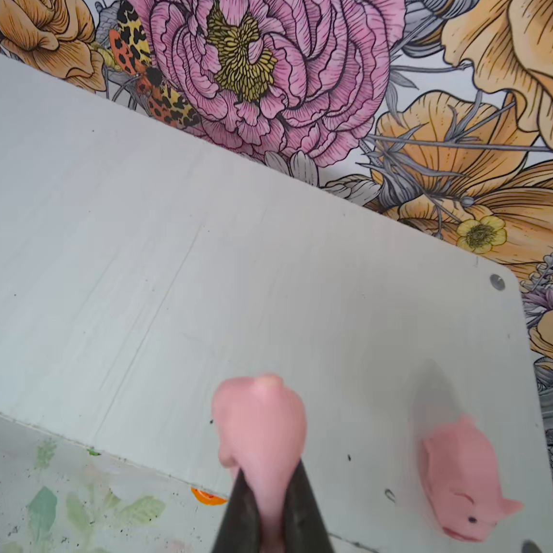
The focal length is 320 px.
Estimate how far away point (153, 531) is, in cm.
40.6
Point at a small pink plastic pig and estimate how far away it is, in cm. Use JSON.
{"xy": [460, 479], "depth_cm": 14.7}
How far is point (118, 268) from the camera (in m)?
0.182
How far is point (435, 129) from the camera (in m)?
0.366
